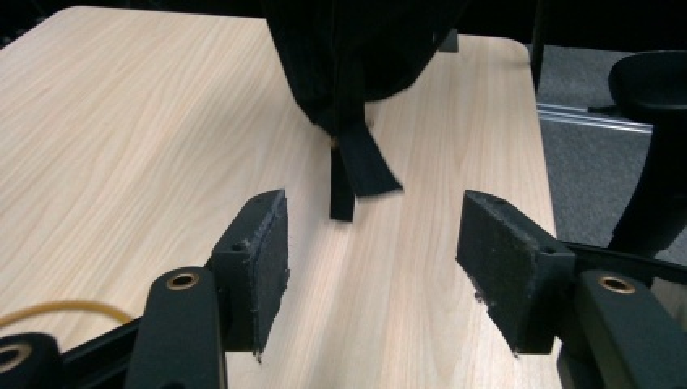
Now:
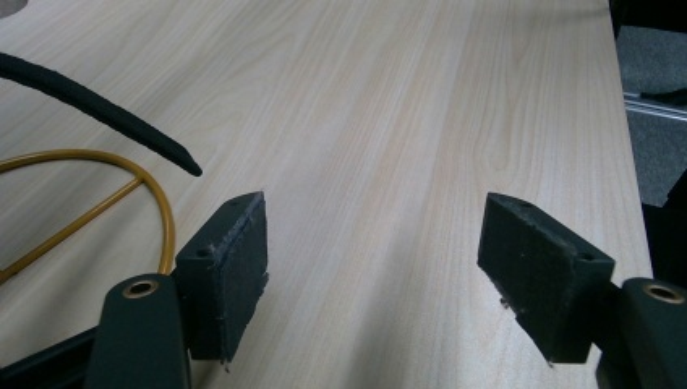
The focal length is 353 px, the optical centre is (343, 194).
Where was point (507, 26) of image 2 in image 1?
[449, 126]
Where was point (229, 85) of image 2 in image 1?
[198, 214]
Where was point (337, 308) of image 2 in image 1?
out of view
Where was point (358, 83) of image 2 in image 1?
[318, 202]
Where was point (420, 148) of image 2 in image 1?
[377, 272]
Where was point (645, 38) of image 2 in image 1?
[586, 53]
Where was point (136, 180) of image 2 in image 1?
hidden
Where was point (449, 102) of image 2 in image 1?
[401, 218]
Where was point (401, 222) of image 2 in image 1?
[364, 356]
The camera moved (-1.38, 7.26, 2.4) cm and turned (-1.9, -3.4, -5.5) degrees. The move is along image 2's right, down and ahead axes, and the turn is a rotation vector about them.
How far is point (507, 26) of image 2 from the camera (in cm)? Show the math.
Same point in image 1: (449, 126)
Lens distortion: small
Corrected for the turn = (449, 126) rotated by (1.9, 3.4, 5.5) degrees = (480, 124)
Shift in y = 124 - 26 = 98 px
Pixels from centre = 124 - 194 = -70 px
Depth = (focal length * move down - pixels from centre * move ahead) / shift = (353 * 7.26 - (-70) * 2.4) / 98 = (2562.78 - (-168)) / 98 = 2730.78 / 98 = 27.9 cm
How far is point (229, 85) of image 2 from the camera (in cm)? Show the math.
Same point in image 1: (198, 214)
Lens distortion: small
Corrected for the turn = (198, 214) rotated by (1.9, 3.4, 5.5) degrees = (221, 189)
Shift in y = 189 - 85 = 104 px
Pixels from centre = 189 - 194 = -5 px
Depth = (focal length * move down - pixels from centre * move ahead) / shift = (353 * 7.26 - (-5) * 2.4) / 104 = (2562.78 - (-12)) / 104 = 2574.78 / 104 = 24.8 cm
